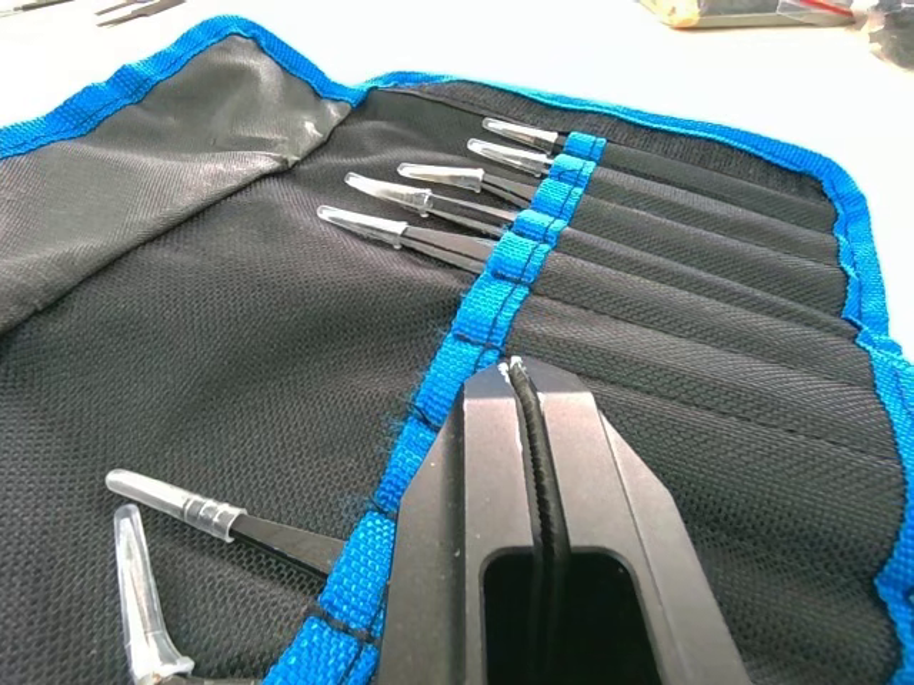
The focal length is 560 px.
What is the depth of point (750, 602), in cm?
8.7
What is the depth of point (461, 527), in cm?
6.1
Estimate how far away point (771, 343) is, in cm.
12.9
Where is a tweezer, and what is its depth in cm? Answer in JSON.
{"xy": [467, 253], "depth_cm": 14.4}
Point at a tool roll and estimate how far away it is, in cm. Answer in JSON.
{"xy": [210, 341], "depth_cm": 11.9}
